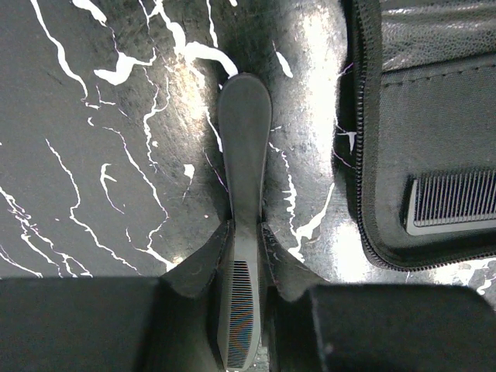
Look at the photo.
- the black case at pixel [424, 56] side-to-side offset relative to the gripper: 6 cm to the right
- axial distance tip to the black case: 2 cm
